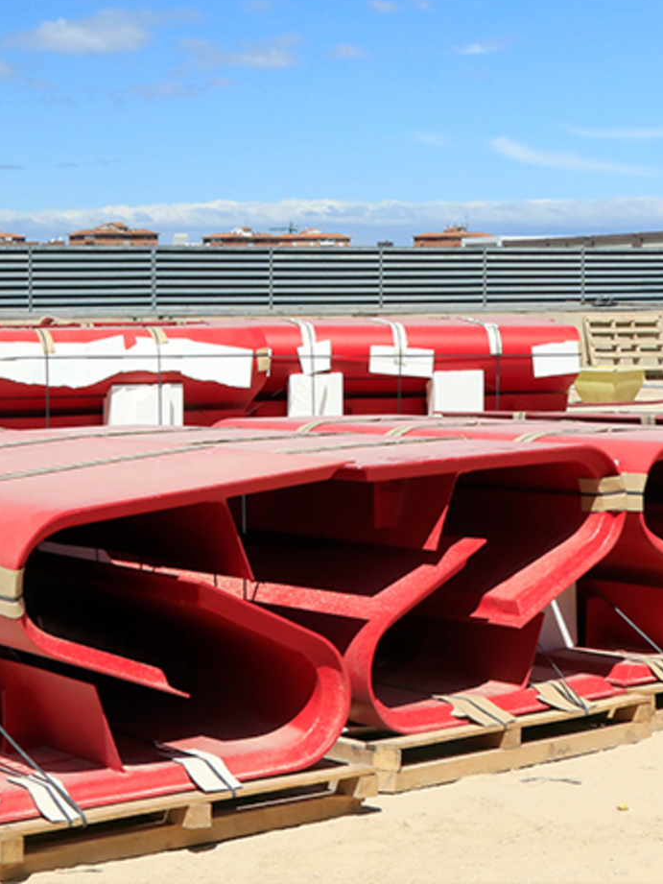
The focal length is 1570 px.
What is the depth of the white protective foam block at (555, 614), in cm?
789.8
